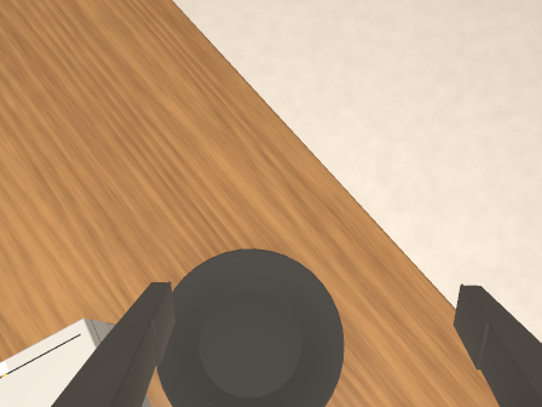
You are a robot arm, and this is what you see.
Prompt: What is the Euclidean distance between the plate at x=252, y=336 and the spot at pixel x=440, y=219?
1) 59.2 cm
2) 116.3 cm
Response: 2

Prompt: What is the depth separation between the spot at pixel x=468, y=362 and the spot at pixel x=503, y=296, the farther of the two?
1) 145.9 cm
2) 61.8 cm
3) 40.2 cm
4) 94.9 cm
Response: 4

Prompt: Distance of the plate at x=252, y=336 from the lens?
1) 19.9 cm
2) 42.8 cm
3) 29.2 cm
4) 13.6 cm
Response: 2

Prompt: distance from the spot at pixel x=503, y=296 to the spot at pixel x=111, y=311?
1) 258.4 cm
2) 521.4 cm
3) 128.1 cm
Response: 3

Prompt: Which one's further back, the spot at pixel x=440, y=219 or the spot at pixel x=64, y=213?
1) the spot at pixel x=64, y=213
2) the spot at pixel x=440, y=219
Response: 2

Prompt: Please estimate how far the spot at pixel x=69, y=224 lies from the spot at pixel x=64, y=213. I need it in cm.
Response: 1.3 cm

